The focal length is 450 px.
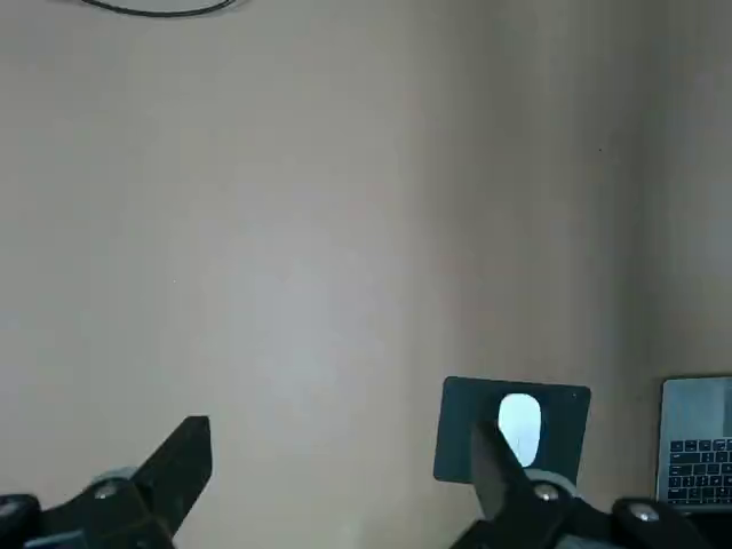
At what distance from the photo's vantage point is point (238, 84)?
1.848 feet

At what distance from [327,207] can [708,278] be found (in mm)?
515

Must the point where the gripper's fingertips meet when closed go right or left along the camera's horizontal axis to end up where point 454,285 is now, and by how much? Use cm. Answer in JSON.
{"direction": "right", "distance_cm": 12.5}

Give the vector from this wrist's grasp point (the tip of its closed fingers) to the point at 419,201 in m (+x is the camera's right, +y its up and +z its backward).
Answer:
(0.075, 0.154, -0.425)

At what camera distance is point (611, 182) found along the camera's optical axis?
1.869 ft

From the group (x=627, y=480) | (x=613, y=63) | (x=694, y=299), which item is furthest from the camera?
(x=627, y=480)

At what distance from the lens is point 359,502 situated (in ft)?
2.15

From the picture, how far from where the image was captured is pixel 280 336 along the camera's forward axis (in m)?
0.62

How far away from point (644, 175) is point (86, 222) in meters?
0.74

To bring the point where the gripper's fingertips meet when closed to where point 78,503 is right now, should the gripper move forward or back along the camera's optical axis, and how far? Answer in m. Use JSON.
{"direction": "back", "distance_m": 0.063}

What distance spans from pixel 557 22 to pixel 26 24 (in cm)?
66.4

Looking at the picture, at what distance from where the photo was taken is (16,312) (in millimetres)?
623

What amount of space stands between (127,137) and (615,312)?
692mm

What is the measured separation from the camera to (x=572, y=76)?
0.55 m

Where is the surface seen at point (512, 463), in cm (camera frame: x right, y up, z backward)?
(3.6, -4.5, -10.9)

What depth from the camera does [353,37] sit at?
1.803 ft

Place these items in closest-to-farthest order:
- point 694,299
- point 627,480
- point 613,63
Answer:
1. point 613,63
2. point 694,299
3. point 627,480

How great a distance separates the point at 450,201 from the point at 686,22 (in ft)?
1.16

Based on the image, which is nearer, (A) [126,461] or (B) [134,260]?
(B) [134,260]

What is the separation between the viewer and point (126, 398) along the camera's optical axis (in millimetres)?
640

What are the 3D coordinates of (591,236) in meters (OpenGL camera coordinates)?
(0.295, 0.059, -0.582)

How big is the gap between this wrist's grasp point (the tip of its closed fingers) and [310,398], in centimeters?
49.5

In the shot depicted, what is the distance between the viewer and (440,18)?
543 mm

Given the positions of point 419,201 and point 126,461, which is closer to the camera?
point 419,201

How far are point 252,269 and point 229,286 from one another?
0.133 ft

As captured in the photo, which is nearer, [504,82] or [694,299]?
[504,82]

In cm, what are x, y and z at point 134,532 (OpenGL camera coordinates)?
(-4.1, -4.4, -7.6)
